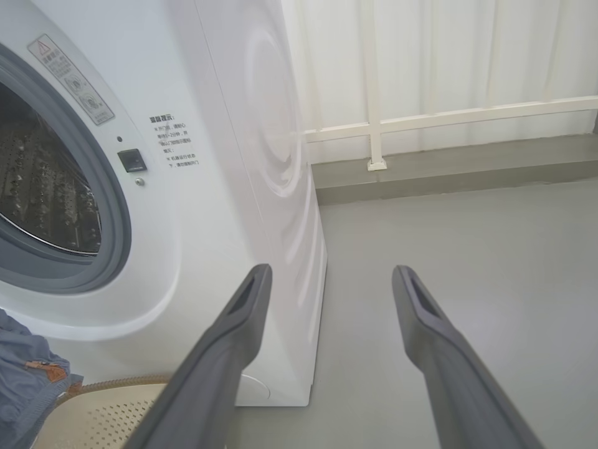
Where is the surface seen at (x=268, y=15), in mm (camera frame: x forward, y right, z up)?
(481, -46, 312)

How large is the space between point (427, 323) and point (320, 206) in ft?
3.665

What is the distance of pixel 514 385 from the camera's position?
0.466 m

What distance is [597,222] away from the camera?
766 millimetres

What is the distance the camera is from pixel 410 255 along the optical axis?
0.818 m

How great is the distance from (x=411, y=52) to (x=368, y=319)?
0.927 metres

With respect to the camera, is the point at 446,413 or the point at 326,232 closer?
the point at 446,413

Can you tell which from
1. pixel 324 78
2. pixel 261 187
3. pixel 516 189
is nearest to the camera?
pixel 261 187

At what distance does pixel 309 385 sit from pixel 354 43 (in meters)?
1.058

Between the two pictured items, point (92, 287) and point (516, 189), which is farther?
point (516, 189)

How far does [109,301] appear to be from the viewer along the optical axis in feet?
1.446

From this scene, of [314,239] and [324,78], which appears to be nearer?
[314,239]

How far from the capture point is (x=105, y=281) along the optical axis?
0.425m

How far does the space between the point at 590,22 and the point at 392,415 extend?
130.0cm

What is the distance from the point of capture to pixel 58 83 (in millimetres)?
294

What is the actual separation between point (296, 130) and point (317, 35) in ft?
2.145

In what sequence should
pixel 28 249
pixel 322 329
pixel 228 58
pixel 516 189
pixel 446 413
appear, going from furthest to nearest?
pixel 516 189, pixel 322 329, pixel 28 249, pixel 228 58, pixel 446 413

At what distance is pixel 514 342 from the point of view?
534 millimetres

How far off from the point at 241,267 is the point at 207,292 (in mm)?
63

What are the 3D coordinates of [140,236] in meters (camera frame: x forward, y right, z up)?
(0.372, -0.186, -0.015)

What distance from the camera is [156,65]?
255mm

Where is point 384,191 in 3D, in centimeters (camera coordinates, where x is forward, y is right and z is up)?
(111.8, 31.1, 12.1)

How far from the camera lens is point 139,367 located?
48.7 cm
